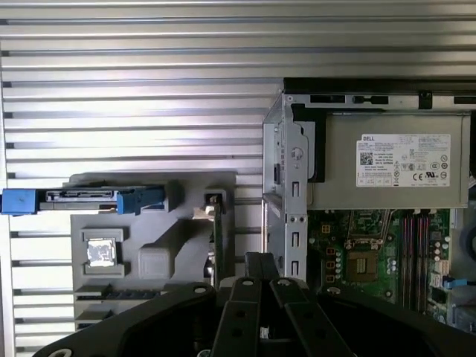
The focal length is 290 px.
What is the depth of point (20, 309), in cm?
39.8
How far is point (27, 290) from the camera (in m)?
0.40
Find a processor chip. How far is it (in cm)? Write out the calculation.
Pixel: (101, 248)
Opposite edges: (87, 252), (115, 252)
Apparent span = 115 - 87 = 28 px
Real span: about 3.6 cm
Distance = focal length * real span / apparent span = 290 * 3.6 / 28 = 37.3 cm
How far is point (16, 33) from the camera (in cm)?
38.1
